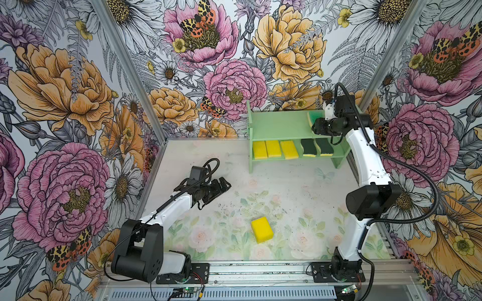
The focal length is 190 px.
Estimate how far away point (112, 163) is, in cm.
81.1
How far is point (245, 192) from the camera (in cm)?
99.9
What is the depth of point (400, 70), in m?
0.843
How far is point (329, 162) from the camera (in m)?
1.136
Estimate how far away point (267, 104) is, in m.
1.099
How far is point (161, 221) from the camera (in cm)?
47.1
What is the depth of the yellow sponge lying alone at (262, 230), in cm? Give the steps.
Physical size: about 7.9 cm
Endpoints: (254, 233), (270, 226)
Size in the image = sqrt((270 - 254)^2 + (233 - 226)^2) = 17 px
Depth = focal length * physical size / size in the image = 190 * 7.9 / 17 = 88.3 cm
